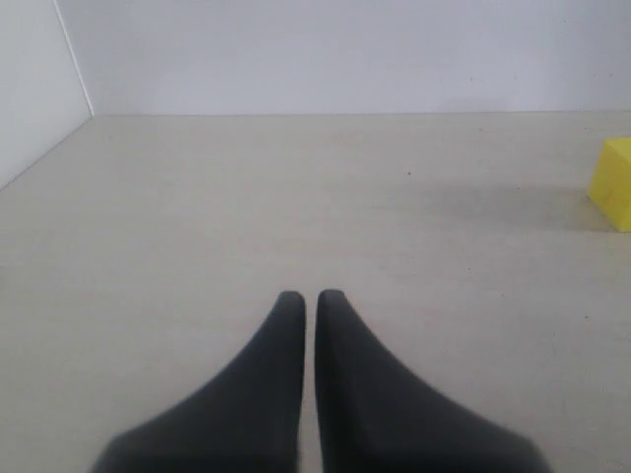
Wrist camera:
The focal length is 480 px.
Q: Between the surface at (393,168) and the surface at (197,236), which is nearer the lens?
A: The surface at (197,236)
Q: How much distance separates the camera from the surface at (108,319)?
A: Roughly 373 millimetres
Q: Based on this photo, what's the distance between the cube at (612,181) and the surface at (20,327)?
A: Roughly 500 millimetres
